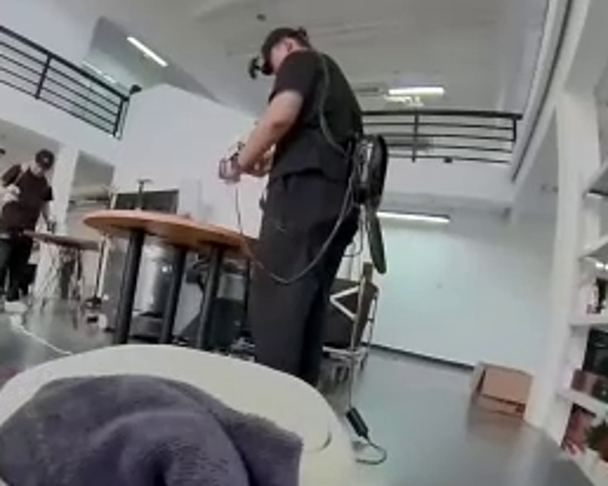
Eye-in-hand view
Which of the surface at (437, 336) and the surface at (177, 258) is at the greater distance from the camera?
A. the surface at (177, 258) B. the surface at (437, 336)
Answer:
B
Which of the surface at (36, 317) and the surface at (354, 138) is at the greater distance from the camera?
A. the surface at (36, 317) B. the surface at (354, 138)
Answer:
A
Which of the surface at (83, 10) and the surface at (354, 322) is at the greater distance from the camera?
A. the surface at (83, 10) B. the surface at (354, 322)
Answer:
A
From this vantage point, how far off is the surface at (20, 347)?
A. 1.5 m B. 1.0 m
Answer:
A
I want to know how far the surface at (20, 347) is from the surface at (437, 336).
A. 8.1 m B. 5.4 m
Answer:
B
